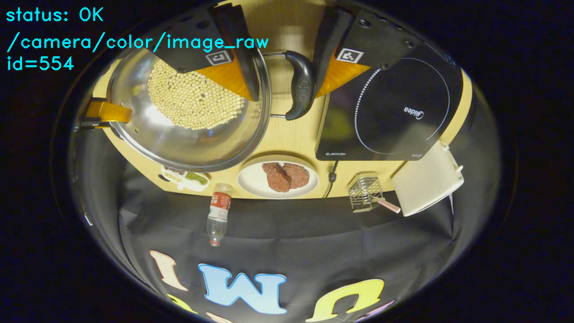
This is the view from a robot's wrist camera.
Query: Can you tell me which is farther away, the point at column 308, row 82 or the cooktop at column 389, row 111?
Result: cooktop at column 389, row 111
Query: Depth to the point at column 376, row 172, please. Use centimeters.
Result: 39.3
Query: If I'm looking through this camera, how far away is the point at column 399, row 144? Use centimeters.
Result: 18.7
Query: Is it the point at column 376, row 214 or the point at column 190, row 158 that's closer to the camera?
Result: point at column 190, row 158
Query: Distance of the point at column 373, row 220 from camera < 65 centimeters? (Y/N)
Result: Y
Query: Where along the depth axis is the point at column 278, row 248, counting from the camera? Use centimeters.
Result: 41.9
